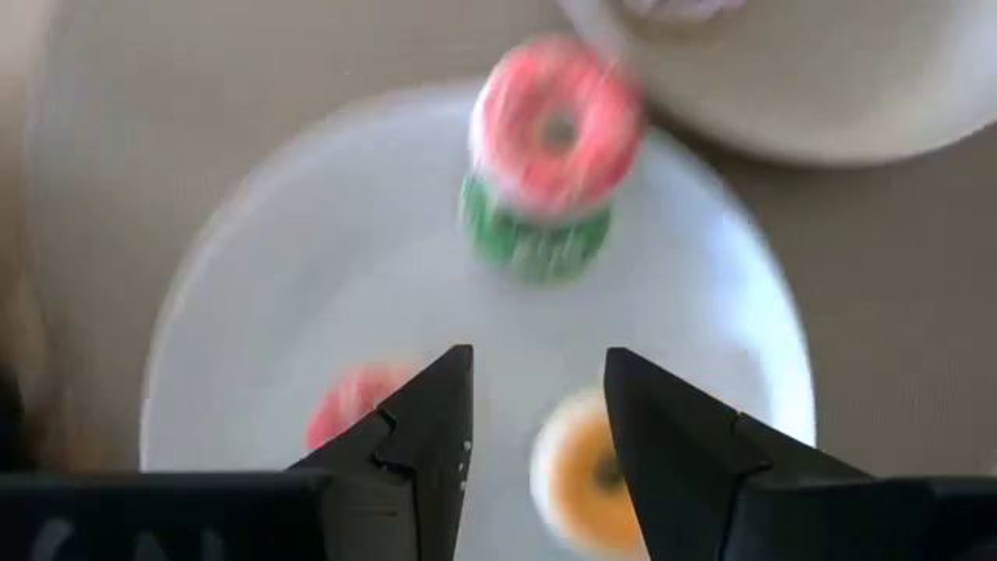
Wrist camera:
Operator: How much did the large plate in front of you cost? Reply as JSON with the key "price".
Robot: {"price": "can't tell from the photo"}
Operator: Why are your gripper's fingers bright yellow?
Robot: They're black, not yellow.
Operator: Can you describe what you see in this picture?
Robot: A black two-fingered gripper is over a large pale plate holding a few colourful ring-shaped items that look like toy donuts, with part of another plate at the upper right.
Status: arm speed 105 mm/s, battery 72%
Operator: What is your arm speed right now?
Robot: My arm speed is 105 mm/s.
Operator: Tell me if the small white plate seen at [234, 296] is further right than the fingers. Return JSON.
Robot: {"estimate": false}
